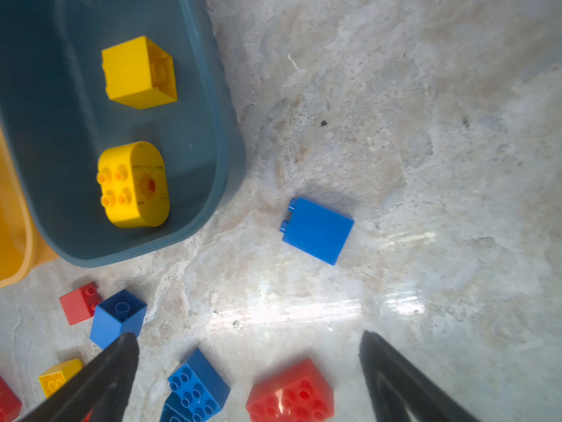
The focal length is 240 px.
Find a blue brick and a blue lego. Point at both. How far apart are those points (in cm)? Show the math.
Blue brick: at (197, 384), depth ≈ 20.6 cm
Blue lego: at (317, 229), depth ≈ 15.8 cm
Difference across the image ≈ 15.8 cm
Depth difference = 20.6 - 15.8 = 4.8 cm
Distance = √(difference across the image² + depth difference²) = √(15.8² + 4.8²) = 16.5 cm
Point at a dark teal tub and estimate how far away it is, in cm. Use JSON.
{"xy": [40, 43], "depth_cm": 19.9}
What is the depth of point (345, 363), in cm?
18.0
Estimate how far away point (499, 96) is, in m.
0.131
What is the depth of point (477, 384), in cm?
15.3
